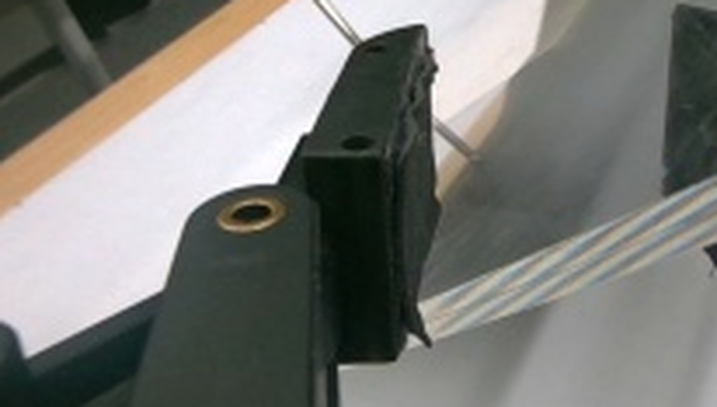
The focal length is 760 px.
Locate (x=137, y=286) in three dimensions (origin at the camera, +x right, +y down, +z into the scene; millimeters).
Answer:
(-93, 35, 360)

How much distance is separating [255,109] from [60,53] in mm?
1599

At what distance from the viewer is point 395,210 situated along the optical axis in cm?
9.0

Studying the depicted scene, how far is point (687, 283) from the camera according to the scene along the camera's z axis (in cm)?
25.7

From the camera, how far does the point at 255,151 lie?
420 mm

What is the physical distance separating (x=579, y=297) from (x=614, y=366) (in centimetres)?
3.3

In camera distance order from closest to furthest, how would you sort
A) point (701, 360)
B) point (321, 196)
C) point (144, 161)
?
point (321, 196) < point (701, 360) < point (144, 161)

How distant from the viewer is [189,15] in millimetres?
2465

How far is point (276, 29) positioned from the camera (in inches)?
21.33

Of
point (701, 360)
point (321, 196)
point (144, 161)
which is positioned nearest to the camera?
point (321, 196)

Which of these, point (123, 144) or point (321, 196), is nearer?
point (321, 196)

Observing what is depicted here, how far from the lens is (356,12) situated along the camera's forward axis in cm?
52.5

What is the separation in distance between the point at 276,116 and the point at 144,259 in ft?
0.367

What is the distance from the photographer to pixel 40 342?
0.352 metres

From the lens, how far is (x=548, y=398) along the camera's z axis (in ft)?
0.796

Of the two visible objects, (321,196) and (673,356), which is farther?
(673,356)

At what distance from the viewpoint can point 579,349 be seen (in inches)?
9.94

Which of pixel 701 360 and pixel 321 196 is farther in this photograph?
pixel 701 360

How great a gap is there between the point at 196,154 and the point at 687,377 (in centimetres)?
29.1

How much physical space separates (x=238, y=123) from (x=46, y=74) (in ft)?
6.780

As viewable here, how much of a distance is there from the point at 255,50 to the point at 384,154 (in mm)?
454

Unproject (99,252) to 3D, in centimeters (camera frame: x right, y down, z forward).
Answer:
(-11.8, 2.1, 39.0)

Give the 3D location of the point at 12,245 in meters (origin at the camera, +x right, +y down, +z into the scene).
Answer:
(-0.168, 0.019, 0.421)
